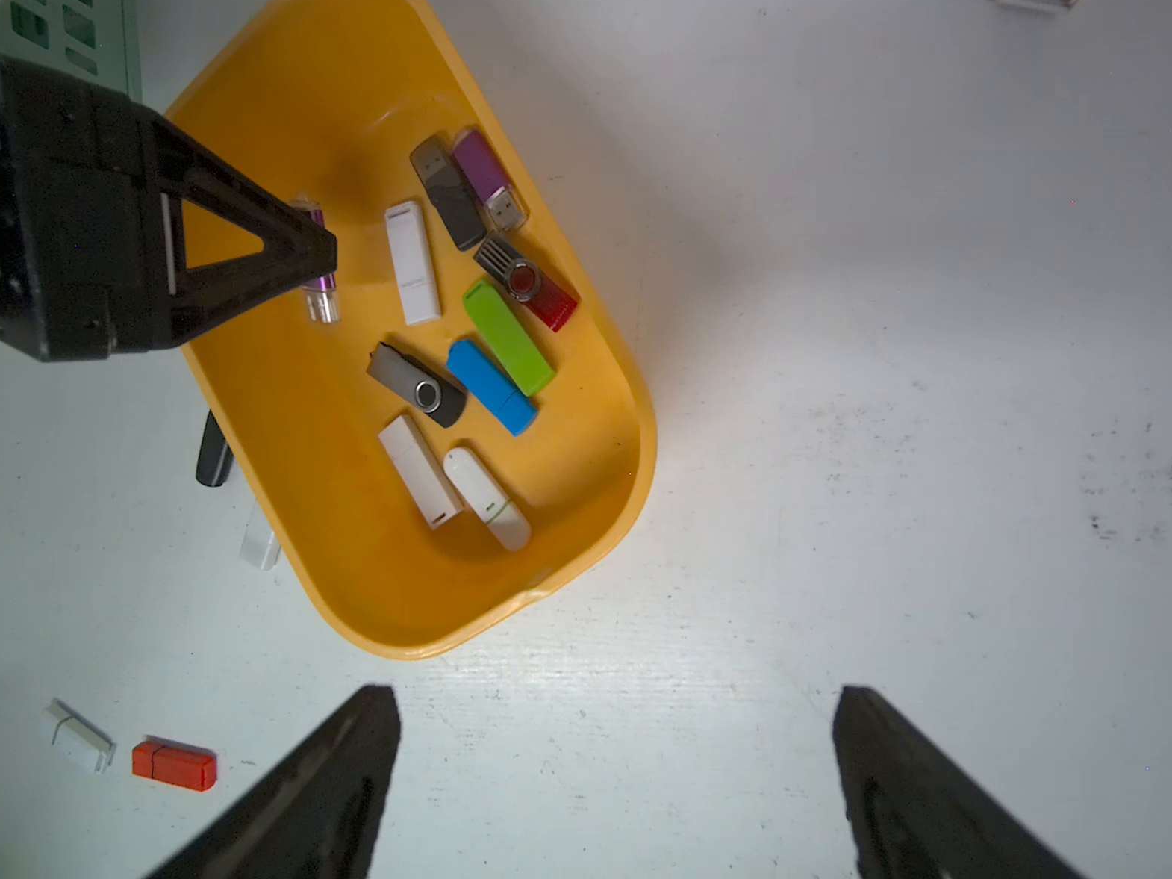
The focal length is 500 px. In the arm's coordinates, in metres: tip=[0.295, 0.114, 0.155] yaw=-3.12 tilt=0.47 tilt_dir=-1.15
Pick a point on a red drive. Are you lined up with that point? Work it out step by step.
Red drive: at (174, 765)
Where the gripper would land: (664, 532)
Gap right in the image ≈ -0.285 m
Gap up in the image ≈ -0.143 m
Image right, in the arm's axes = (cos(yaw), sin(yaw)) = (cos(-3.12), sin(-3.12)) = (-1.000, -0.022)
Image up, in the arm's axes = (-sin(yaw), cos(yaw)) = (0.022, -1.000)
Move = gap right × image right + gap up × image up = -0.285 × (-1.000, -0.022) + (-0.143) × (0.022, -1.000) = (0.282, 0.149) m
Goal = tip + move = (0.295, 0.114) + (0.282, 0.149) = (0.577, 0.263) m
Length of the move = √(0.282² + 0.149²) = 0.319 m
Lined up (within 0.02 m)? 0.319 ≥ 0.02, so no
